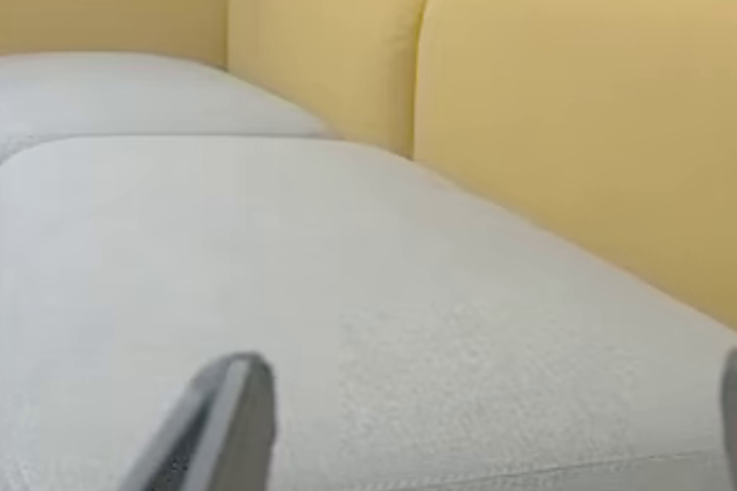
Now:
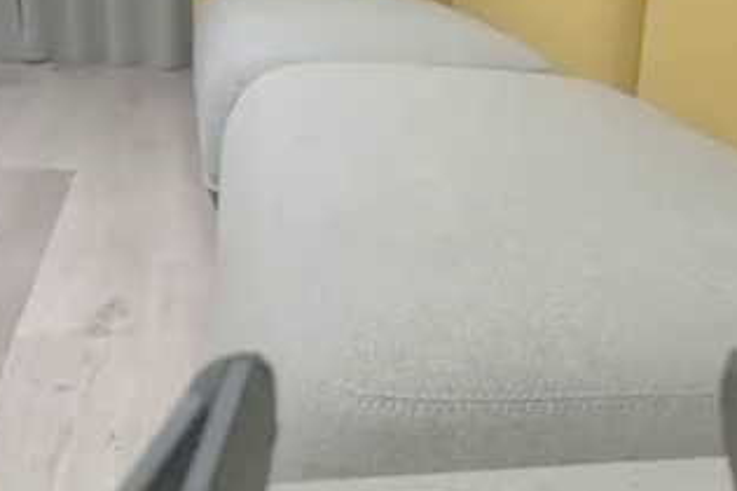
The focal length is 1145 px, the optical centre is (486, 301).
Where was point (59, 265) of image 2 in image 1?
out of view
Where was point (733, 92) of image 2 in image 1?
[502, 151]
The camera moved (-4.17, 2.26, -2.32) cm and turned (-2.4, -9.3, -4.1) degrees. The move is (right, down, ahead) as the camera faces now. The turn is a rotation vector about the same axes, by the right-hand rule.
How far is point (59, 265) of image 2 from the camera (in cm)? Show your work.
Match in image 1: out of view, so can't triangulate
Depth ≈ 175.7 cm
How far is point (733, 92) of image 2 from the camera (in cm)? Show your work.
Match in image 1: (502, 151)
Lens distortion: small
Without the rotation = (502, 151) rotated by (2.4, 9.3, 4.1) degrees = (703, 107)
Parallax in x = 703 - 733 = -30 px
Pixels from centre = 703 - 486 = 217 px
Depth = (focal length · move right - pixels from centre · move ahead) / parallax = (1145 · (-4.17) - 217 · (-2.32)) / (-30) = (-4774.65 - (-503.44)) / (-30) = -4271.21 / (-30) = 142.4 cm
